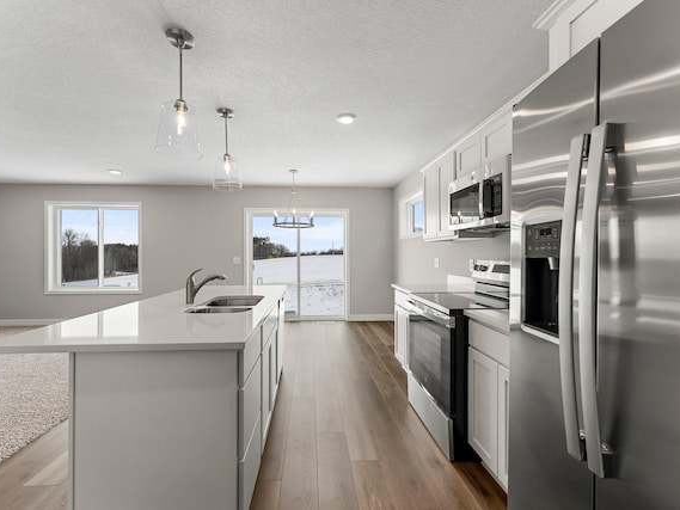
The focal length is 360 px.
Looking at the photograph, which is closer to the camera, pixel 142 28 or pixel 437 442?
pixel 142 28

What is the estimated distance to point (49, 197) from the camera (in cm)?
612

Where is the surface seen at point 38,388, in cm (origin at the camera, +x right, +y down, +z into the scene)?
(-274, 122, 319)

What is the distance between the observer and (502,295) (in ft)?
9.29

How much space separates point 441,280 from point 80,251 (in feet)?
20.4

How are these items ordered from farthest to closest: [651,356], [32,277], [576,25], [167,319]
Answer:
[32,277], [167,319], [576,25], [651,356]

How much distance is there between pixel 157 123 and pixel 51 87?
0.87 meters

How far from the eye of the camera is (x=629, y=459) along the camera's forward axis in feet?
2.67

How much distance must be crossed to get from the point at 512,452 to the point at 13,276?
7889mm

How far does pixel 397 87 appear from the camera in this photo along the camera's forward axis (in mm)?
2726

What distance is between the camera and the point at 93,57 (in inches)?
88.7

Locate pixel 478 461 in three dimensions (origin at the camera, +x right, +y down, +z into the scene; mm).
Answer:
(826, 1235, 2172)

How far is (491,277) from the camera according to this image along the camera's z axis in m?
3.04

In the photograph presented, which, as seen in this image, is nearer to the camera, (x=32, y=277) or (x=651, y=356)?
(x=651, y=356)

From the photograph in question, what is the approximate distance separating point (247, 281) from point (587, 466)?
6.06 meters

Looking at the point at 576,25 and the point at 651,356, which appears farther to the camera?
the point at 576,25

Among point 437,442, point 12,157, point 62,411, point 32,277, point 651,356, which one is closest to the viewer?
point 651,356

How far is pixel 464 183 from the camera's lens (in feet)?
8.79

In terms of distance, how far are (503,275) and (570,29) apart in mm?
1862

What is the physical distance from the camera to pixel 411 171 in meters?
5.44

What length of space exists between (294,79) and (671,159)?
235cm

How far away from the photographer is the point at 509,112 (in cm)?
220

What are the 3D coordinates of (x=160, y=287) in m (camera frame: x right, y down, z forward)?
(-3.21, 0.58, 6.34)
